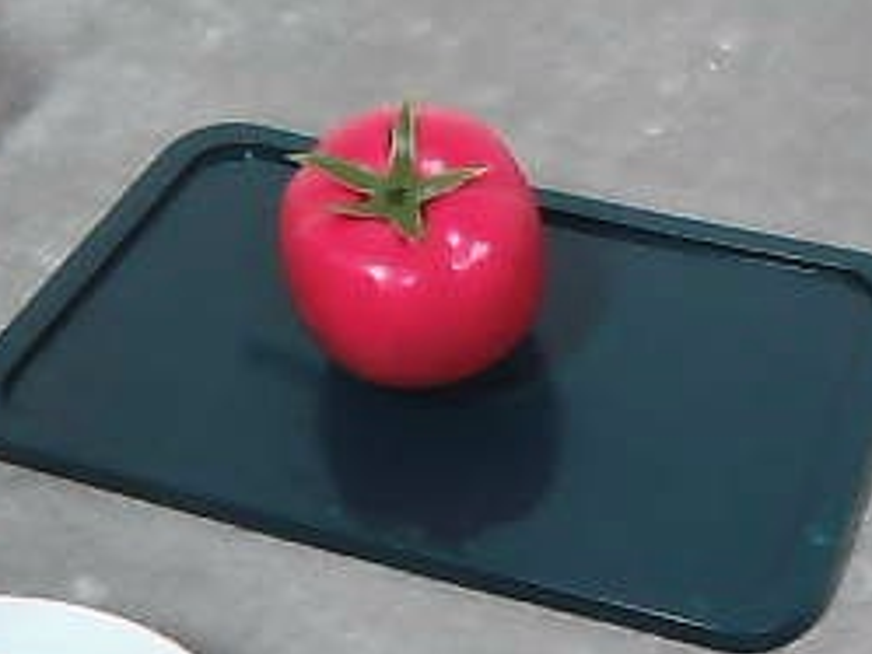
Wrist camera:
**Width across the tomato, please. Round it.**
It measures about 7cm.

